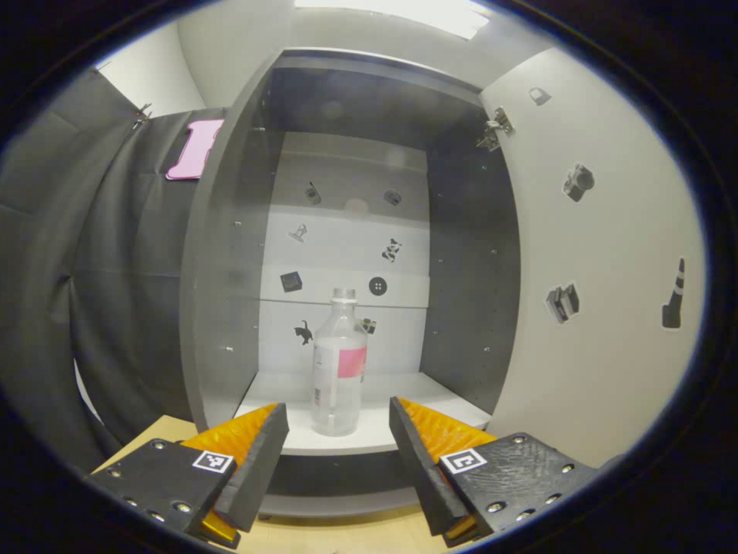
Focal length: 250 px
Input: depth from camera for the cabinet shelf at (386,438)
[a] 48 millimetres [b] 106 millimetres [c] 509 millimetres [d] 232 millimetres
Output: d
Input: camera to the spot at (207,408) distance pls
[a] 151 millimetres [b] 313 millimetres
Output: a
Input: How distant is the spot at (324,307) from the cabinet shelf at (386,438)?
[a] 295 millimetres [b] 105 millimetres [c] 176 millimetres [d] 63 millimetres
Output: a
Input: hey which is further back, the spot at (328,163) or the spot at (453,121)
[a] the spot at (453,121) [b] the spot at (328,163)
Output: b
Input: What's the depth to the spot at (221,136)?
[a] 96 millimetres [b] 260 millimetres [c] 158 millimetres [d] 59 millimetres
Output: c
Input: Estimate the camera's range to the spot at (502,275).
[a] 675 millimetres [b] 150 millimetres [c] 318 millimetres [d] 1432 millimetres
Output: c
